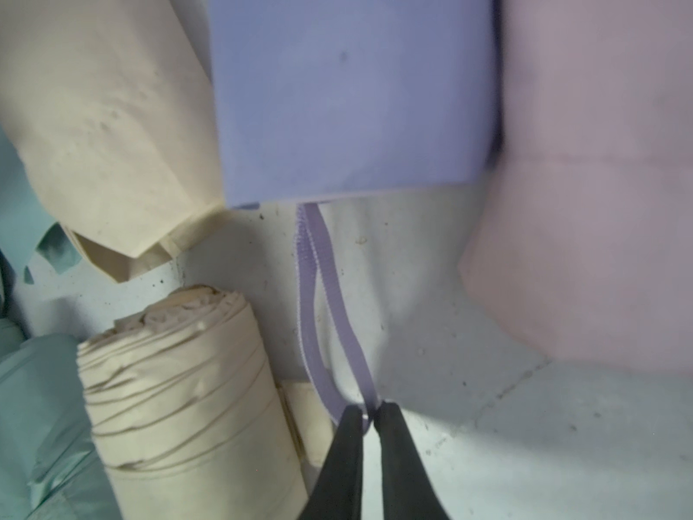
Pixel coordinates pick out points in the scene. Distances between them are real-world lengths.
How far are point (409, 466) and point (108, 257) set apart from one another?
0.135m

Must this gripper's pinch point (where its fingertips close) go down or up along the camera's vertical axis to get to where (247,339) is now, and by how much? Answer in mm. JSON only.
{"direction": "up", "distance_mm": 24}

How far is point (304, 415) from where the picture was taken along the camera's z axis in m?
0.115

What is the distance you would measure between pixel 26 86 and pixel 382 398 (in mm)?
152

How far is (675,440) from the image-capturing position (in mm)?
70

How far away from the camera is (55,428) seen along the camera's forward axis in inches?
5.95

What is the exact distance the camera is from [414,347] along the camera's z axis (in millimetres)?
98

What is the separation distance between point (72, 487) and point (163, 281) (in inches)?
3.68

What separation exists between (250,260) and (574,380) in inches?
4.57

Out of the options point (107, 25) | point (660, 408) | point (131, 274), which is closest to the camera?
point (660, 408)

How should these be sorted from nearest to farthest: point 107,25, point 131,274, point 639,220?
point 639,220
point 107,25
point 131,274

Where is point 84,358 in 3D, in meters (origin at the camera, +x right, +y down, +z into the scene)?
(-0.081, 0.029, 0.098)

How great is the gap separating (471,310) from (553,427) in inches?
1.56

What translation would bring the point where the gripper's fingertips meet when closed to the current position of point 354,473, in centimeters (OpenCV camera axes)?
(-0.6, -0.3, -2.7)

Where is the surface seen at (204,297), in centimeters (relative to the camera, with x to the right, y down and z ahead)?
(-4.9, 1.2, 10.7)

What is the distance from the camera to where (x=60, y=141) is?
10.0 centimetres

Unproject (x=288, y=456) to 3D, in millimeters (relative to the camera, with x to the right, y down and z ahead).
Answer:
(-21, 67, 109)

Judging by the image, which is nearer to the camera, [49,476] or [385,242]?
[385,242]

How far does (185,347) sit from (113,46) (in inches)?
3.43

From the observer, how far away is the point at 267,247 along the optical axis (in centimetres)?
11.7

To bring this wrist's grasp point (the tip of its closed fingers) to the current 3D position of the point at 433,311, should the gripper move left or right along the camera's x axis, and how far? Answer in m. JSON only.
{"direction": "right", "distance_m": 0.020}

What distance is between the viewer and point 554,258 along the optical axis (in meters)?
0.042

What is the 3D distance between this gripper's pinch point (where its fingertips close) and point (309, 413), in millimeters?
29

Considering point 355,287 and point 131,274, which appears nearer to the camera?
point 355,287

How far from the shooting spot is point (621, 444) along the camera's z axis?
75 millimetres

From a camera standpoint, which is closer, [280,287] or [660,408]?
[660,408]

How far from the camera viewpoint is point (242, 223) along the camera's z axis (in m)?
0.121
